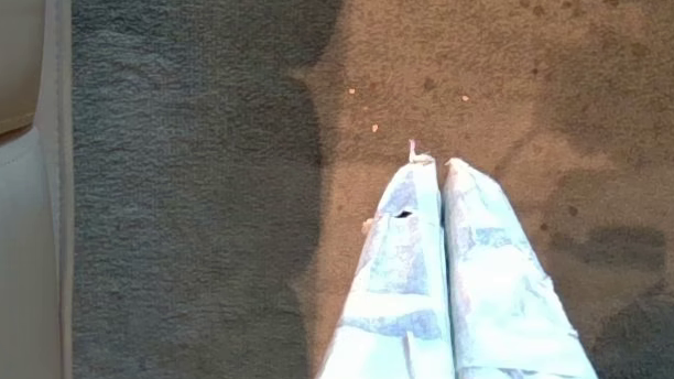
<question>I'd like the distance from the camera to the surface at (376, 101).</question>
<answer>I'd say 50.5 centimeters.</answer>
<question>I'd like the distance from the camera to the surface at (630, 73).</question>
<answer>I'd say 48.6 centimeters.</answer>
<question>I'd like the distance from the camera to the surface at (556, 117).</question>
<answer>I'd say 49.7 centimeters.</answer>
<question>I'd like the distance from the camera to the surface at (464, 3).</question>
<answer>I'd say 48.3 centimeters.</answer>
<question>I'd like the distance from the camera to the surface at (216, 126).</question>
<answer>I'd say 51.8 centimeters.</answer>
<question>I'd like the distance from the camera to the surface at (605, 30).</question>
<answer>I'd say 48.0 centimeters.</answer>
